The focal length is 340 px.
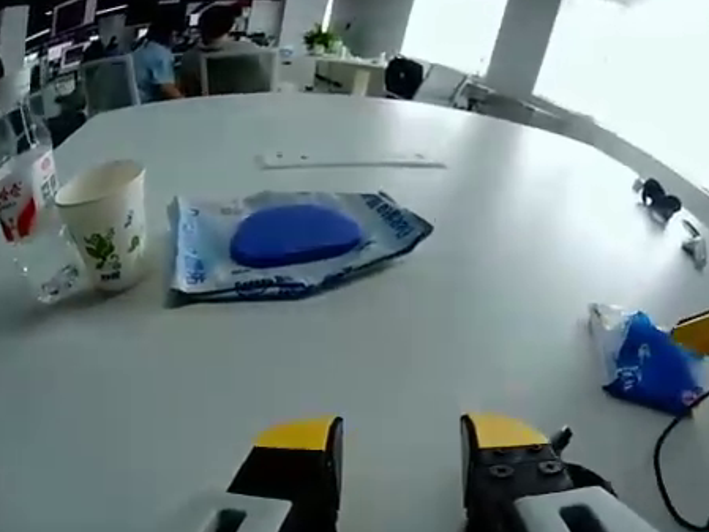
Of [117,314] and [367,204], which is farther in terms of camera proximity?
[367,204]

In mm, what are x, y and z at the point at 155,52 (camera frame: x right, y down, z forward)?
(-1146, -1181, 1334)

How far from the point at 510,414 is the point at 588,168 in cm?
103.9

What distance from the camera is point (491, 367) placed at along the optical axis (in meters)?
0.206

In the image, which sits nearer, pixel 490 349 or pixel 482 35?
pixel 490 349

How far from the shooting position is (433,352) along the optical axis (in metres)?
0.212

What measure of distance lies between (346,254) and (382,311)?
58mm

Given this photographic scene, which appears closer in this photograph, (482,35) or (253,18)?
(482,35)

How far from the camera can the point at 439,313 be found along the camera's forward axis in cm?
24.4

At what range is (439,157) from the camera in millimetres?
555

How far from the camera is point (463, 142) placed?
0.681m

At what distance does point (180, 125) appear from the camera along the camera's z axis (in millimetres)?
555

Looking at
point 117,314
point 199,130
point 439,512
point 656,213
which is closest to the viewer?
point 439,512

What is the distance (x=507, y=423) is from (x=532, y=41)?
127.90 inches

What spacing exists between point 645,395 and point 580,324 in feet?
0.312

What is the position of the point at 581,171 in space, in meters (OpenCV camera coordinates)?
(0.653, -0.286, 0.782)

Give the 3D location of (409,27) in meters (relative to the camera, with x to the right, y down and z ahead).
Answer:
(0.647, -3.221, 3.622)

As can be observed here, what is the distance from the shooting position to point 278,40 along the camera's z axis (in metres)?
4.424

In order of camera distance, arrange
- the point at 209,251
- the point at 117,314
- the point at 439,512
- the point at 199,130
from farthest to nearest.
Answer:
1. the point at 199,130
2. the point at 209,251
3. the point at 117,314
4. the point at 439,512

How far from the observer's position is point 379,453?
0.153 meters

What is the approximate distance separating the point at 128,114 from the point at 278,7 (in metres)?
5.443

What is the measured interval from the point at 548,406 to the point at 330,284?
7.12 inches

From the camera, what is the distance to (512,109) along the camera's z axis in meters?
2.184
